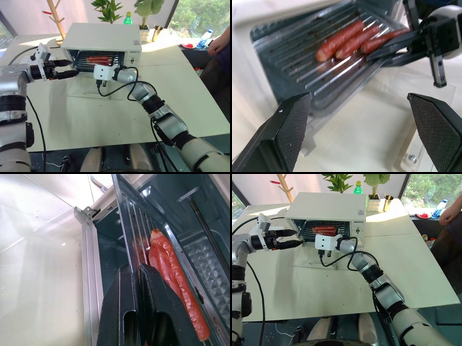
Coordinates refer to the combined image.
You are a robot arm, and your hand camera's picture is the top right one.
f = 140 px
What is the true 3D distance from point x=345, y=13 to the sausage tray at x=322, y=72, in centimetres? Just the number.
13.1
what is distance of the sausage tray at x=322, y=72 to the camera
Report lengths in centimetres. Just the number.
16.7
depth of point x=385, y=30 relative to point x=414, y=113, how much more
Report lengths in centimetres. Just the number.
12.6
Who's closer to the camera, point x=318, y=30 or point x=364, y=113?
point x=318, y=30
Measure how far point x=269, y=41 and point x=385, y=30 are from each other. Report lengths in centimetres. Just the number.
17.1
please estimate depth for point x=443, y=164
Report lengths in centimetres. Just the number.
6.5
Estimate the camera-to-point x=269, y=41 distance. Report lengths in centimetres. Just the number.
18.7
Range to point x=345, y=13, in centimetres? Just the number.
23.7
